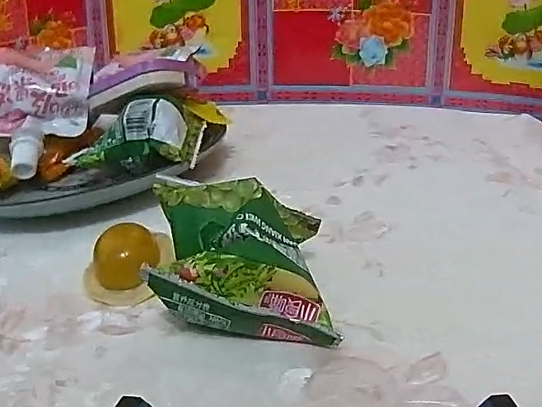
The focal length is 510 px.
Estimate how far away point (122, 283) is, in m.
0.172
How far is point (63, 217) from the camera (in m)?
0.229
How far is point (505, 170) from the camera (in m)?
0.264
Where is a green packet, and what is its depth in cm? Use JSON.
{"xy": [241, 278], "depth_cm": 14.4}
